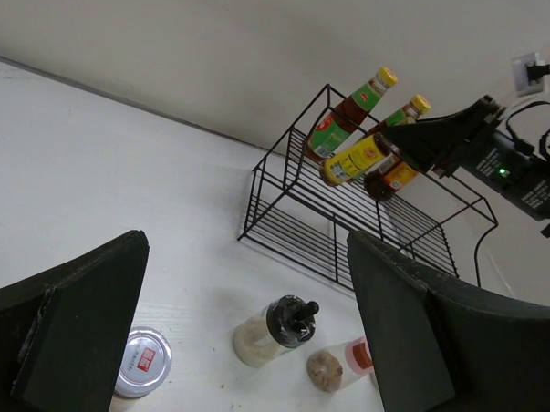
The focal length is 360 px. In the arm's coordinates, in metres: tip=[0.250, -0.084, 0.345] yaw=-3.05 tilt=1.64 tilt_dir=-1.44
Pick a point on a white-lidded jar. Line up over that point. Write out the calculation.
White-lidded jar: at (145, 365)
Spot straight below the gripper: (76, 411)
Gap right in the image ≈ 0.035 m
Gap up in the image ≈ 0.024 m
Image right, in the arm's axes = (cos(yaw), sin(yaw)) = (cos(-3.05), sin(-3.05)) = (-0.996, -0.091)
Image up, in the arm's axes = (-sin(yaw), cos(yaw)) = (0.091, -0.996)
Move = gap right × image right + gap up × image up = 0.035 × (-0.996, -0.091) + 0.024 × (0.091, -0.996) = (-0.033, -0.027) m
Goal = tip + move = (0.250, -0.084) + (-0.033, -0.027) = (0.217, -0.111) m
Length of the move = √((-0.033)² + (-0.027)²) = 0.043 m
Lined up before the move (within 0.02 m)? 0.043 ≥ 0.02, so no
